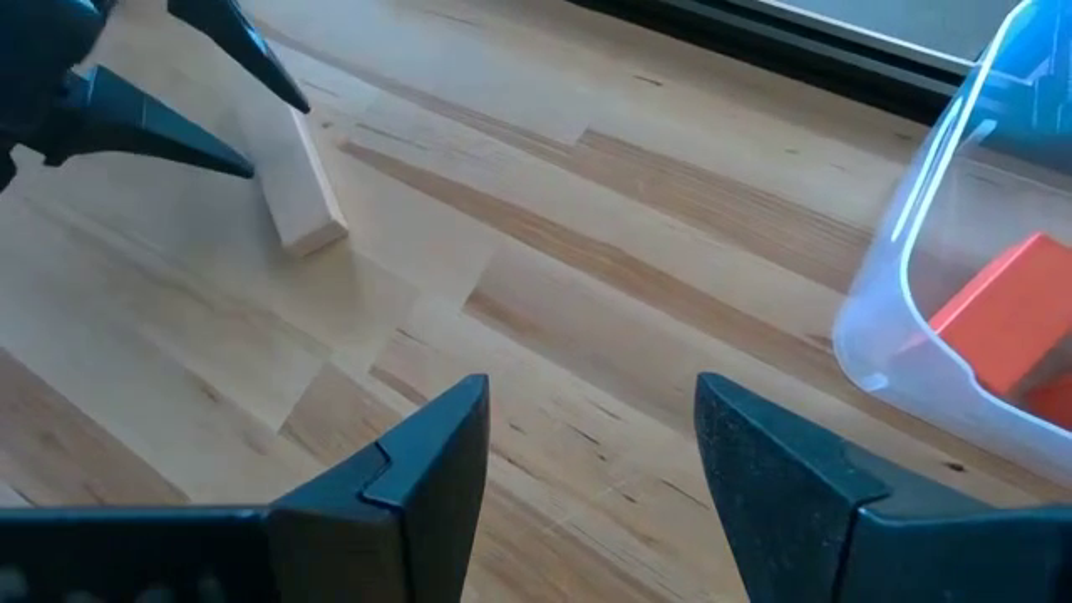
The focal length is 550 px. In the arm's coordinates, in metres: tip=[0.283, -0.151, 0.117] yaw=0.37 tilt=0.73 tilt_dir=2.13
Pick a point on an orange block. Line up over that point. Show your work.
Orange block: at (1002, 320)
Where the gripper would land: (624, 453)
Gap right in the picture ≈ 0.139 m
Gap up in the picture ≈ 0.041 m
Picture right, in the arm's axes = (cos(yaw), sin(yaw)) = (cos(0.37), sin(0.37)) = (0.932, 0.362)
Picture up, in the arm's axes = (-sin(yaw), cos(yaw)) = (-0.362, 0.932)
Move = gap right × picture right + gap up × picture up = 0.139 × (0.932, 0.362) + 0.041 × (-0.362, 0.932) = (0.115, 0.089) m
Goal = tip + move = (0.283, -0.151) + (0.115, 0.089) = (0.398, -0.062) m
Length of the move = √(0.115² + 0.089²) = 0.145 m
Lined up to begin with (within 0.02 m)? 0.145 ≥ 0.02, so no
